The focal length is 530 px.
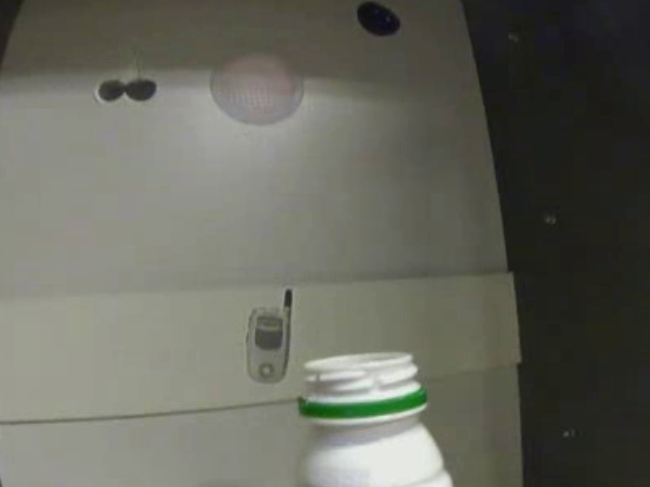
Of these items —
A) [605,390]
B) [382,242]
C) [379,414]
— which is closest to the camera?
[379,414]

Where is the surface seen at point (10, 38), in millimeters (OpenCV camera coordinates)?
(-214, -163, 287)

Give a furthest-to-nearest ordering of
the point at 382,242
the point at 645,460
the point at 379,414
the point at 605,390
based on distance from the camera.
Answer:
the point at 382,242, the point at 605,390, the point at 645,460, the point at 379,414

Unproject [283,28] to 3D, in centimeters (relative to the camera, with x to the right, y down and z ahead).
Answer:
(-3.3, -18.0, 35.3)

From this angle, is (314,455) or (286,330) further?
(286,330)

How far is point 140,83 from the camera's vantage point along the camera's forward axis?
309mm

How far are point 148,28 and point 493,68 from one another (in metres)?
0.261

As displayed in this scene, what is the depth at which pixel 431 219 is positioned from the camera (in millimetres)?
356

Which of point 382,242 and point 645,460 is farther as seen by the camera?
point 382,242

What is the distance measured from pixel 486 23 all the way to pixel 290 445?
0.394 metres

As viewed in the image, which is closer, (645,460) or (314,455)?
(314,455)

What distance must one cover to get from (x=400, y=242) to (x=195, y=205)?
5.37 inches

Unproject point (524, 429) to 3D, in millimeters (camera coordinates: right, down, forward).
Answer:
(150, 158, 345)

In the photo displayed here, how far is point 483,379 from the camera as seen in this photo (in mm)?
343

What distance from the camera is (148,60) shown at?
12.37 inches

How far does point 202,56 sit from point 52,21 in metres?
0.112

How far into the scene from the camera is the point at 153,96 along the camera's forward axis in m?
0.311

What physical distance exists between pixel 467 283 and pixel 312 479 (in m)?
0.244

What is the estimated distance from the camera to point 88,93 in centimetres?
29.6

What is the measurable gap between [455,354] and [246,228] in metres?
0.171

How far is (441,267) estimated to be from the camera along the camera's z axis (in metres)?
0.350

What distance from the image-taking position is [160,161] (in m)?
0.302

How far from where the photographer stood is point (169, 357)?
0.276 metres
